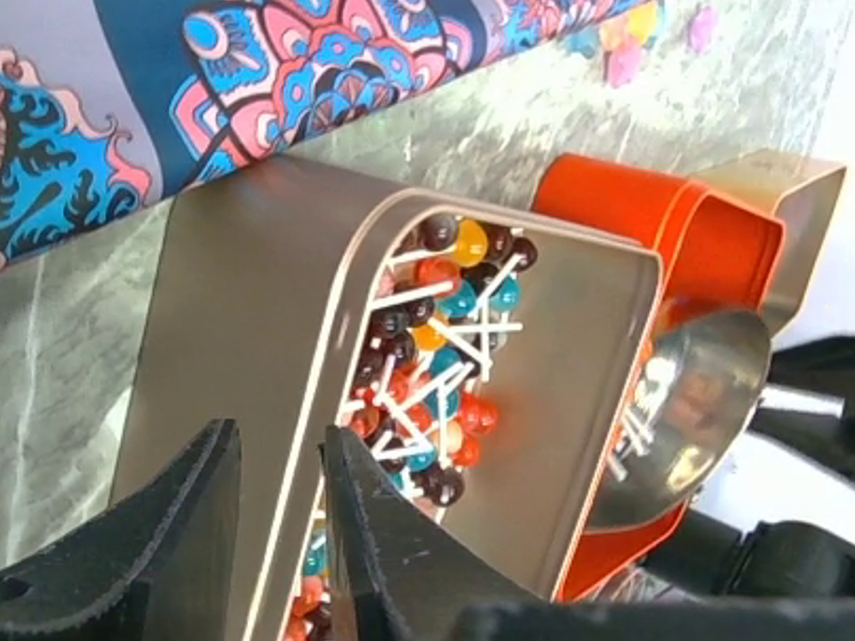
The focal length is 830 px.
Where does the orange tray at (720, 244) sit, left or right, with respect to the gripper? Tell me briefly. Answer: The orange tray at (720, 244) is positioned to the gripper's right.
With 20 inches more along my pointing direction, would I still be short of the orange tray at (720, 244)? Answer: nope
